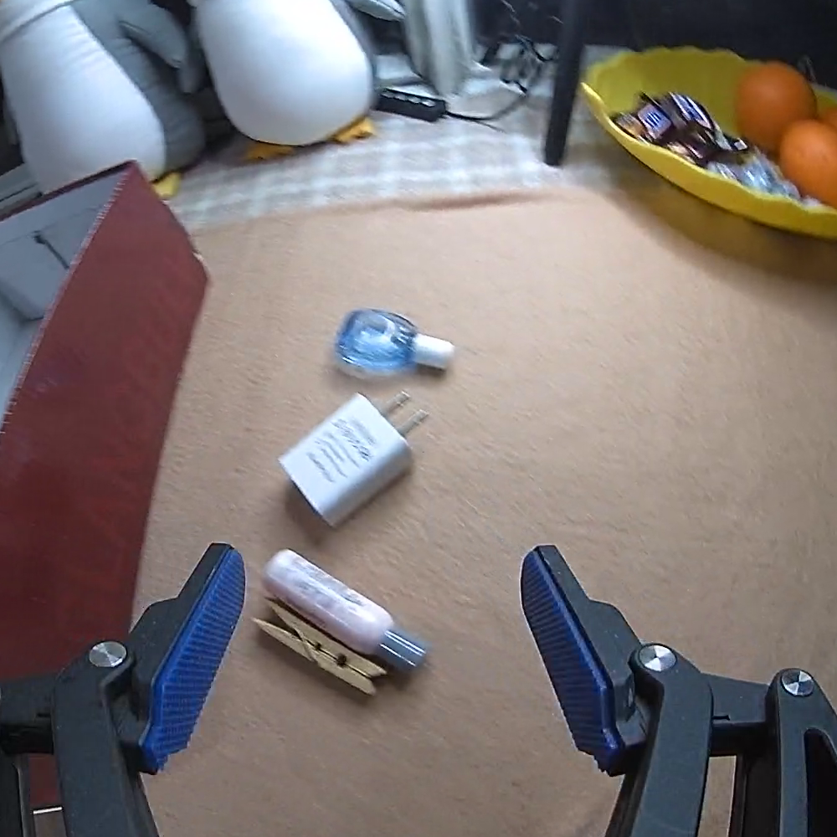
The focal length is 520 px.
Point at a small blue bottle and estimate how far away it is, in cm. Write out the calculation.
Pixel: (383, 341)
Edge pixels: (334, 344), (452, 344)
Size in the image = 452 - 334 = 118 px
Physical size: about 5.8 cm
Distance = focal length * physical size / size in the image = 520 * 5.8 / 118 = 25.6 cm
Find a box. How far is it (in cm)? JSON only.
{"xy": [86, 424], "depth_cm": 20.2}
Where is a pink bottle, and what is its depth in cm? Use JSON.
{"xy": [341, 613], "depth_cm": 18.7}
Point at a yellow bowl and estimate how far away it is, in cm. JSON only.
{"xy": [756, 201], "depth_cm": 20.9}
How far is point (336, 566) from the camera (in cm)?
21.6
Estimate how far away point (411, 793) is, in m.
0.165
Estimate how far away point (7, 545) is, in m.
0.151
